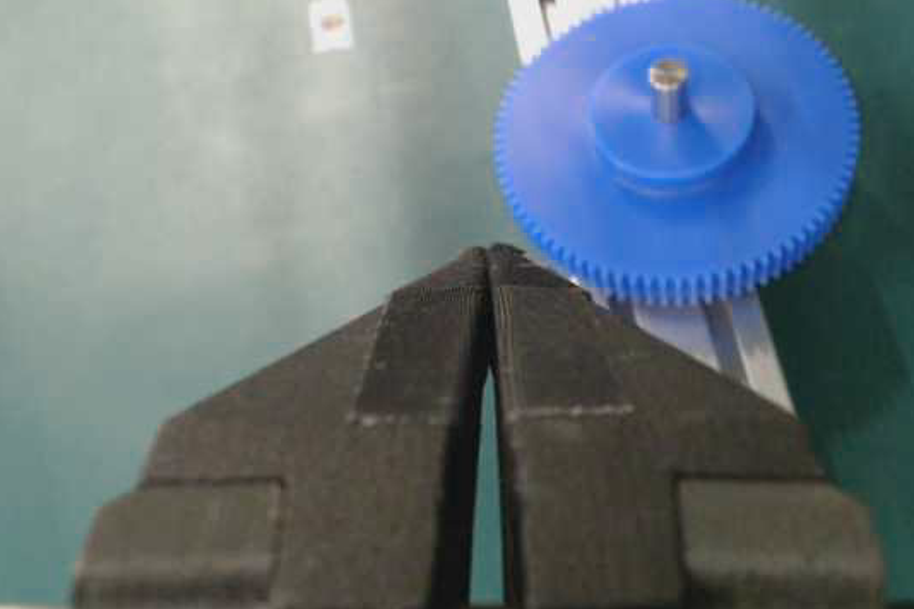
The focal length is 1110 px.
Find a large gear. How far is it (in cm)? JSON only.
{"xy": [697, 206], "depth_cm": 35.7}
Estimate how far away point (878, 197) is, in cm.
40.6
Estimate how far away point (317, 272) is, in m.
0.432
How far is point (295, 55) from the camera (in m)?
0.489
